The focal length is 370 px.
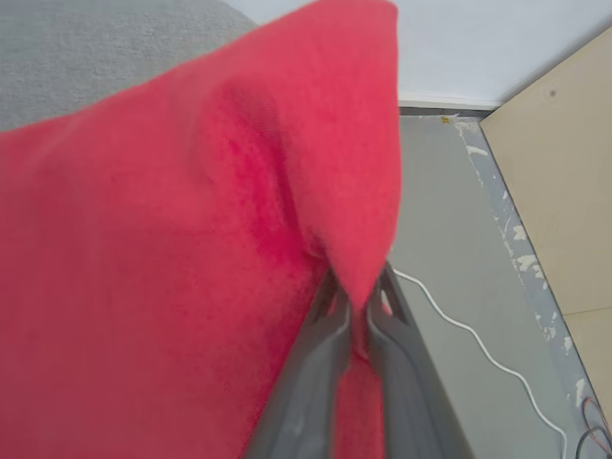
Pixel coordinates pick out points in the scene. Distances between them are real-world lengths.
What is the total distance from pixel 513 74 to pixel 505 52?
8.1 centimetres

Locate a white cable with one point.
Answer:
[481, 343]

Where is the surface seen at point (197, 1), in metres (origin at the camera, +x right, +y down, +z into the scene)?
(-0.084, -0.181, 0.320)

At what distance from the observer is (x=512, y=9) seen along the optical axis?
0.51 m

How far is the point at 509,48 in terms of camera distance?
58.9cm

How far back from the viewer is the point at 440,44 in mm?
564

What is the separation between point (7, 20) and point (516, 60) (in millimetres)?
695

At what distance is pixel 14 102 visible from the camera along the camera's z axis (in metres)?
0.22

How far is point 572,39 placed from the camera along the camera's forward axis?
0.59 meters

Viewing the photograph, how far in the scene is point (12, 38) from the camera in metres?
0.24

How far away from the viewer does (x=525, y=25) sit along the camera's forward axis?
542 millimetres

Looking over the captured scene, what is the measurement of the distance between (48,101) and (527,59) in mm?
711

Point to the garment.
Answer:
[120, 260]

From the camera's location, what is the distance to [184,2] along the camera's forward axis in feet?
1.03

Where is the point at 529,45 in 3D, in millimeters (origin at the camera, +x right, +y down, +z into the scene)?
(383, -321, 589)
